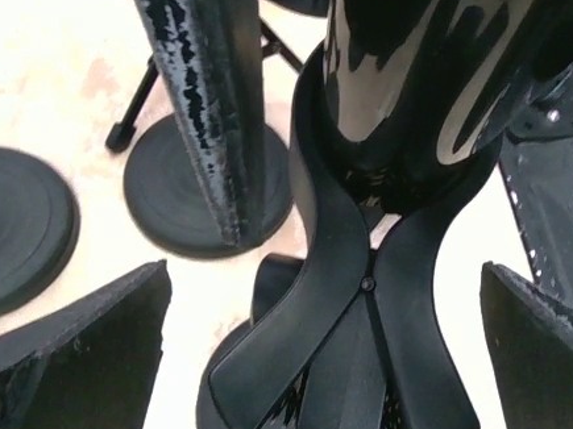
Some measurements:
1. Depth of the point at (177, 375) from the viewer? Measure in cm.
33.0 cm.
2. Please report the distance between the lens and the point at (199, 75). Measure in cm.
7.1 cm.
3. What's the as-the-crow-flies distance from the point at (451, 413) to the point at (199, 75)? Measure in cm.
7.5 cm.
4. Need the farther of the point at (468, 259) and the point at (451, 413) from the camera.
The point at (468, 259).
5. how far apart the point at (177, 375) and the point at (73, 317)
Measure in cm.
23.4 cm.
6. What distance separates the point at (179, 67) from the camera? Measure in cm.
7.0 cm.
7. Which has the larger depth value, the point at (142, 324) or the point at (73, 317)?
The point at (142, 324).
